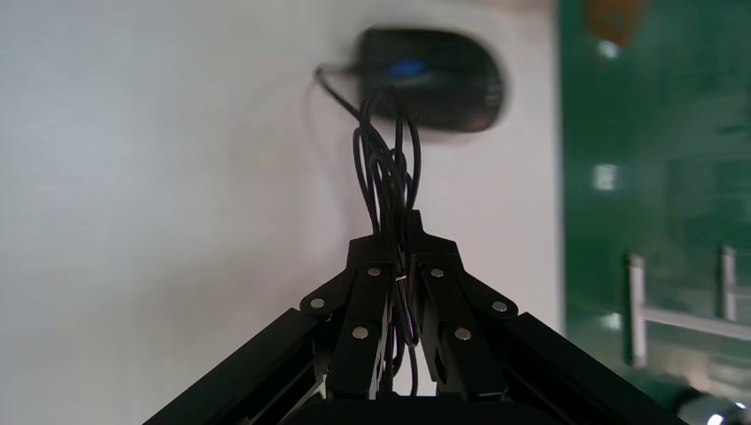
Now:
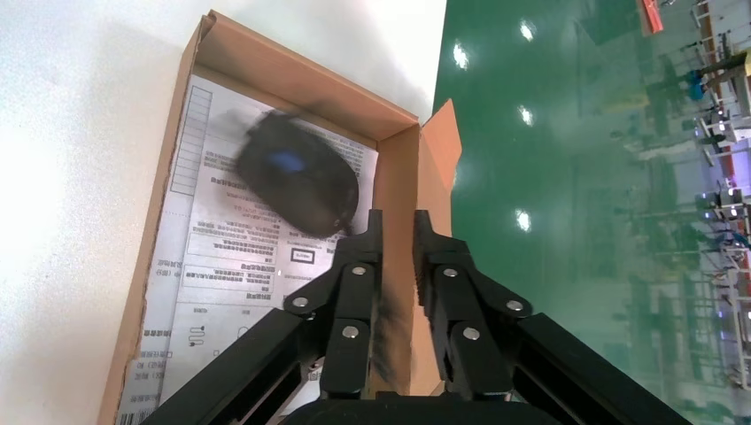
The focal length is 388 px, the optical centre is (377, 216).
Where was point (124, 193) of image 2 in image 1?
out of view
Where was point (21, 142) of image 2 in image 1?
out of view
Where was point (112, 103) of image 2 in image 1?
out of view
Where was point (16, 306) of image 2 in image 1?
out of view
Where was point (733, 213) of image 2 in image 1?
out of view
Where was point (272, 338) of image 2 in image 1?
on the gripper
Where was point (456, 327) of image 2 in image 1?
on the gripper
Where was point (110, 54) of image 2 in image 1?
out of view
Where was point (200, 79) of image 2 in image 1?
out of view
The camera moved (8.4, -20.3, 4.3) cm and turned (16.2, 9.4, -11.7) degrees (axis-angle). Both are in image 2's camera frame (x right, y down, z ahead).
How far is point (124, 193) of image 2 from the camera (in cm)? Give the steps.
In image 1: out of view, so can't triangulate
Depth ≈ 21.7 cm
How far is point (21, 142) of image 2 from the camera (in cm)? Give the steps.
In image 1: out of view, so can't triangulate
Depth ≈ 19.3 cm
